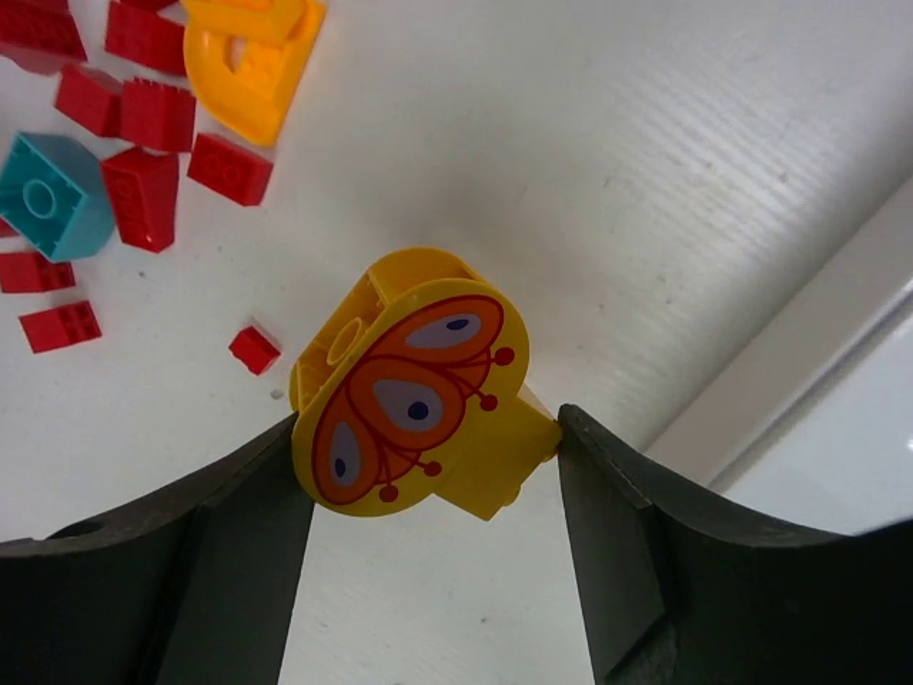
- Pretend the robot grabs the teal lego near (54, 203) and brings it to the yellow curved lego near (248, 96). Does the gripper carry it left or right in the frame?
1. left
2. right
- 2
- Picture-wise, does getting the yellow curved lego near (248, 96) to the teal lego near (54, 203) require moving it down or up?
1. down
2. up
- 1
